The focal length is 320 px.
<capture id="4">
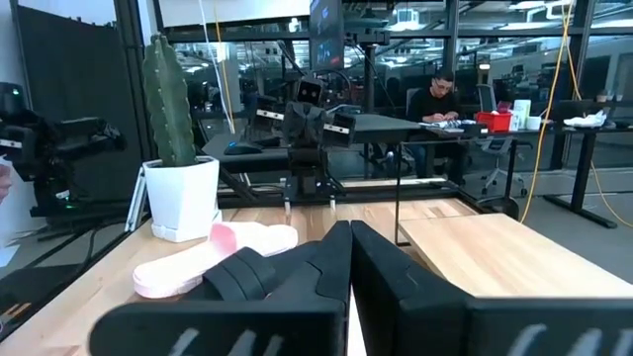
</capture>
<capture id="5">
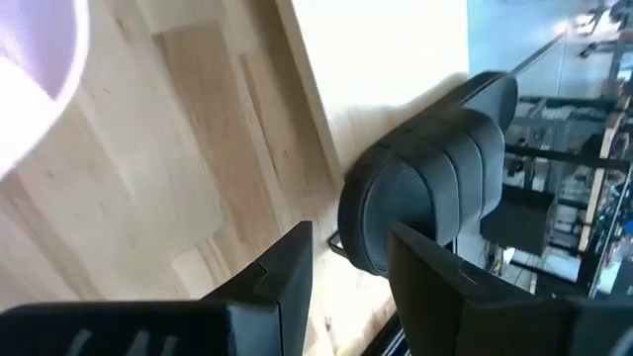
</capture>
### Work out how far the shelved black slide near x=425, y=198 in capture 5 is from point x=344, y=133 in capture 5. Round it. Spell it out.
seven centimetres

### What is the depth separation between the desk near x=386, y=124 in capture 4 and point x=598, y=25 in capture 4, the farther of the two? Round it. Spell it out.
two hundred fifty-nine centimetres

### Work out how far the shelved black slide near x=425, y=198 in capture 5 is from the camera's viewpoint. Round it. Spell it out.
twenty-one centimetres

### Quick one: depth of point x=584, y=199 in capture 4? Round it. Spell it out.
three hundred eighteen centimetres

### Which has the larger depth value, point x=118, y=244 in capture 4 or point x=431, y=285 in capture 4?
point x=118, y=244 in capture 4

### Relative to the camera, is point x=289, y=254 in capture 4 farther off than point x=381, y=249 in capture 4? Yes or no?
yes

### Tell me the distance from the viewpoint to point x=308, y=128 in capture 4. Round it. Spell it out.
fifty-eight centimetres

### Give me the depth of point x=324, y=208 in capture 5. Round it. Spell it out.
twenty-nine centimetres

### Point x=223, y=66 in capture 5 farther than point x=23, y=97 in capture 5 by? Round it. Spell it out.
nine centimetres

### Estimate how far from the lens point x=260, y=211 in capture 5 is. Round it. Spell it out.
twenty-three centimetres

